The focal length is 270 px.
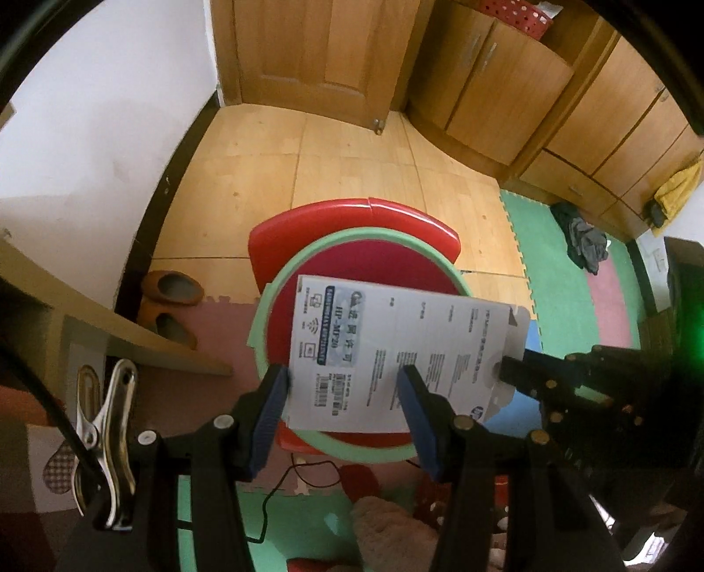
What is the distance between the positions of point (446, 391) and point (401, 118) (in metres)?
1.458

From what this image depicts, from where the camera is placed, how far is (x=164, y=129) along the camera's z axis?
684 millimetres

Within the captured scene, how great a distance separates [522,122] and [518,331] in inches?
44.49

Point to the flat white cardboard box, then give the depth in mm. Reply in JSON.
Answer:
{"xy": [396, 352], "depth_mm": 125}

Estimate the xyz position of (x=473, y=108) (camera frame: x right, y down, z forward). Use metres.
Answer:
(0.538, -0.783, 0.789)

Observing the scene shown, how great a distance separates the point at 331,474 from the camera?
0.619m

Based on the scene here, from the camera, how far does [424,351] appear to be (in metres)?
0.128

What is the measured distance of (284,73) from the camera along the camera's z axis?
897mm

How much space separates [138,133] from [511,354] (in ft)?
3.355

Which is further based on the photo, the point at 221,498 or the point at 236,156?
the point at 236,156

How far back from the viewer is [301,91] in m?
0.977

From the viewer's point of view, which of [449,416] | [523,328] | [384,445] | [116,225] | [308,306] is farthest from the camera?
[116,225]

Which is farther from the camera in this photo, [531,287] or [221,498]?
[531,287]

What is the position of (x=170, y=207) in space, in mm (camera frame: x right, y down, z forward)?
(-651, -358, 837)

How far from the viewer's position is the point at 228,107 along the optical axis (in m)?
1.084

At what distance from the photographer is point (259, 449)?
7.4 cm

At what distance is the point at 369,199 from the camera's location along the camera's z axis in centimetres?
31.3

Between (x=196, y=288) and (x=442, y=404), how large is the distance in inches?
31.28
